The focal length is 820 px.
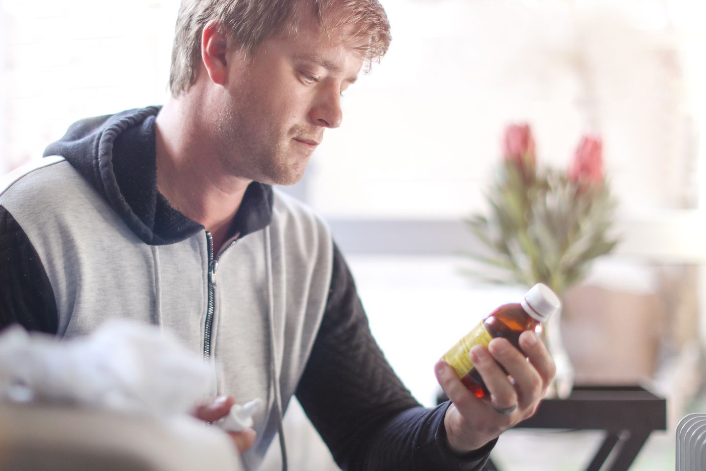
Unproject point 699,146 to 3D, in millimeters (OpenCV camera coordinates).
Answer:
(859, -220, 2091)

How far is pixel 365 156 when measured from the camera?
6.84 feet

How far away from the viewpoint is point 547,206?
1793 mm

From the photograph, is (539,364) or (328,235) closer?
(539,364)

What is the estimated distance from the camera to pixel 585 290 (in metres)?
2.07

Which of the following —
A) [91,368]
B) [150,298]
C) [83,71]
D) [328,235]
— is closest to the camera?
[91,368]

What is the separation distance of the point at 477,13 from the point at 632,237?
674 millimetres

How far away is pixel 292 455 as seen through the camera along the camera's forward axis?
1867 mm

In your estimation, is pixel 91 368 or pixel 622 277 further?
pixel 622 277

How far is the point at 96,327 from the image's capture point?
107 centimetres

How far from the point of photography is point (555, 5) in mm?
2079

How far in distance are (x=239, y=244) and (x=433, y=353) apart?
98 cm

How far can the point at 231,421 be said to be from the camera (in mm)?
755

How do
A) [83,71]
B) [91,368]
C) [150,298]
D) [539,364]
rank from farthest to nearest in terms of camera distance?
1. [83,71]
2. [150,298]
3. [539,364]
4. [91,368]

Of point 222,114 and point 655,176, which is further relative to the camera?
point 655,176

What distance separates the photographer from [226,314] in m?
1.22

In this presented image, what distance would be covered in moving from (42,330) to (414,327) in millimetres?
1212

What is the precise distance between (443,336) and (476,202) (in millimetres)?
353

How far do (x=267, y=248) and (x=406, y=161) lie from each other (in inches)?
34.5

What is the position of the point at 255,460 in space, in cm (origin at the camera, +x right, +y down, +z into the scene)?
(-15, 34, 125)

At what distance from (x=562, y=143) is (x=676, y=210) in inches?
13.0

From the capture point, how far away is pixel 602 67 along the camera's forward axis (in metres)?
2.08

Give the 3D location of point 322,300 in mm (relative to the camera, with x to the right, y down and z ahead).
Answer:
(-48, 103, 1294)
